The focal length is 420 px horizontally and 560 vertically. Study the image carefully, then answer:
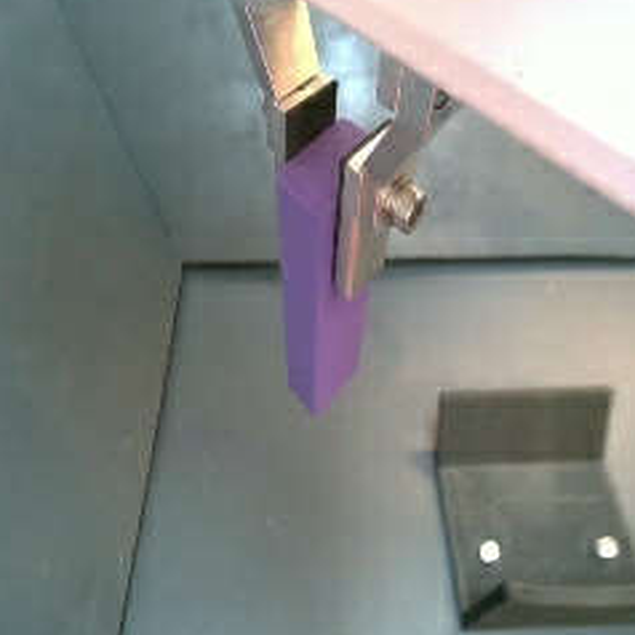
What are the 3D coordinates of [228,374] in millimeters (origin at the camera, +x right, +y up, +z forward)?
(-72, -35, 336)

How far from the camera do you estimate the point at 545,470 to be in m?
0.30

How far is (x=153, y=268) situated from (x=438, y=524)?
268 mm

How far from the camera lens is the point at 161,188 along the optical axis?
0.37 metres

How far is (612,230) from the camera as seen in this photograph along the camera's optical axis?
39.2 cm

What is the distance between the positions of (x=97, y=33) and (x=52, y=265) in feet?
0.57

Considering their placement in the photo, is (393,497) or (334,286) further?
(393,497)

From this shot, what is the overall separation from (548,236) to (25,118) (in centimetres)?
43.5

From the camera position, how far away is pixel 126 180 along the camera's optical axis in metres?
0.35

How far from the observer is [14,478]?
0.730 ft

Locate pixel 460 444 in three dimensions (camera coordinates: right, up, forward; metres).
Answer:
(0.100, -0.067, 0.295)

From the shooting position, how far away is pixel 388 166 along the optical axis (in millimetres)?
110

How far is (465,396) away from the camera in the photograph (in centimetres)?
29.0

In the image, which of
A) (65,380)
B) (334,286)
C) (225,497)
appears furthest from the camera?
(225,497)

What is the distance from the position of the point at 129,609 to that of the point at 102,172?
24.7 centimetres

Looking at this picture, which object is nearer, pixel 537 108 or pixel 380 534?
pixel 537 108

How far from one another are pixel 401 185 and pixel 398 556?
0.22m

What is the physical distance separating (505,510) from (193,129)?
0.33m

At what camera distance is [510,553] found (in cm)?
27.0

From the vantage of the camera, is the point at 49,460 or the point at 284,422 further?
the point at 284,422

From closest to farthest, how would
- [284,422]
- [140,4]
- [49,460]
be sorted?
[49,460] < [284,422] < [140,4]

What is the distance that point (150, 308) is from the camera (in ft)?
1.09

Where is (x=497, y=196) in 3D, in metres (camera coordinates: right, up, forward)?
(0.162, 0.082, 0.383)
